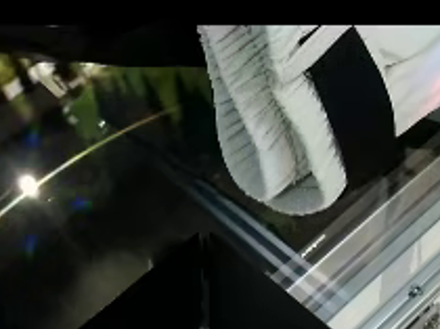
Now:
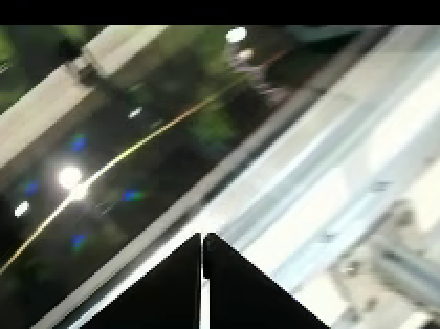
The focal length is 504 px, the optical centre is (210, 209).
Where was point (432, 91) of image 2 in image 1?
out of view
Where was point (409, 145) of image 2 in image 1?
out of view
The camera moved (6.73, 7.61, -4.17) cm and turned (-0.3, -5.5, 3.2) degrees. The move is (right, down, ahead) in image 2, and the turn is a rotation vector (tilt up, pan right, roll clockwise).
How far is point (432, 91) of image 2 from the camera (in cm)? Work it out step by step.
In image 1: out of view, so can't triangulate
Estimated depth ≈ 48.4 cm
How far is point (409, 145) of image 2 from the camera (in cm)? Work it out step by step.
In image 1: out of view, so can't triangulate
Estimated depth ≈ 49.0 cm
